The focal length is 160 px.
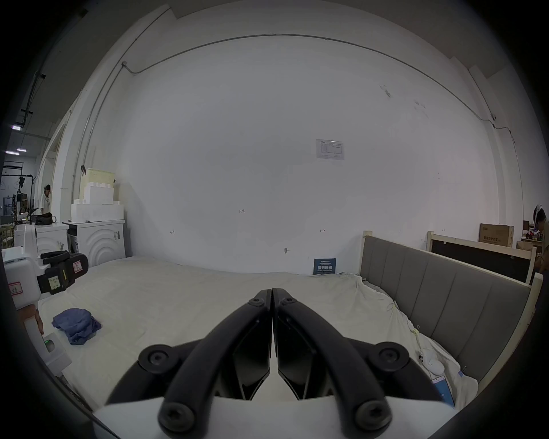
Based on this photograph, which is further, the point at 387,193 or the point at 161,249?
the point at 161,249

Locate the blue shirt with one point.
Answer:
[78,324]

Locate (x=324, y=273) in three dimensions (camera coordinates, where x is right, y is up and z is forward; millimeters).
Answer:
(395, -425, 1199)

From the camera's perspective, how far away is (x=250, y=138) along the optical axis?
1186 mm

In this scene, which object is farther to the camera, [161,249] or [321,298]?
[161,249]

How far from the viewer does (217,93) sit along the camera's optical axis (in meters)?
1.173

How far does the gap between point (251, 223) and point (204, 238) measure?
1.364ft

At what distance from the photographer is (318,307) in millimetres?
684

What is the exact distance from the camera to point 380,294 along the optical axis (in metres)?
0.674

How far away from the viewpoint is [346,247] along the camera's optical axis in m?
1.189

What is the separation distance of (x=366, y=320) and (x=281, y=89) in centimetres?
173.7

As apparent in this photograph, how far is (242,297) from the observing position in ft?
2.567

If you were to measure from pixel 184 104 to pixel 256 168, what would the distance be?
107.6 cm

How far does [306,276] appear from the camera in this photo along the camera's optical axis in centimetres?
109.2

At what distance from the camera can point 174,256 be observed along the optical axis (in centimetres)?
124.9

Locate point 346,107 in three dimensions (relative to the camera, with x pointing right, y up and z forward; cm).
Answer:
(64.1, 100.9, 113.2)

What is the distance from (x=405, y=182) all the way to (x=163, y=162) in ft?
7.315

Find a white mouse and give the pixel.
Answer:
(432, 362)

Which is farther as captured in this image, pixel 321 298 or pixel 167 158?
pixel 167 158
